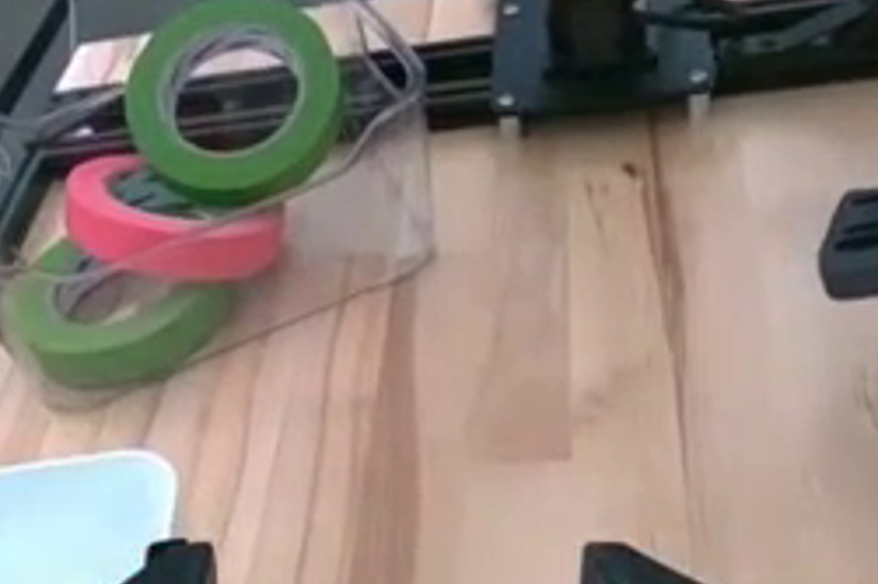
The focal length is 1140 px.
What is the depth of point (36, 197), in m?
0.75
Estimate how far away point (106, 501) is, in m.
0.46
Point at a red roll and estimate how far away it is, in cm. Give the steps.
Position in the image: (141, 232)
Edge pixels: (68, 190), (267, 265)
Size in the image = sqrt((267 - 68)^2 + (265 - 190)^2) = 213 px
True size ≈ 11.4 cm
Distance = focal length * true size / size in the image = 1140 * 11.4 / 213 = 61.0 cm
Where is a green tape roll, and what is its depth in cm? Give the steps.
Position in the image: (229, 180)
Edge pixels: (161, 175), (312, 24)
Size in the image = sqrt((312 - 161)^2 + (175 - 24)^2) = 214 px
True size ≈ 11.7 cm
Distance = focal length * true size / size in the image = 1140 * 11.7 / 214 = 62.3 cm
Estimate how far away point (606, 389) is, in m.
0.52
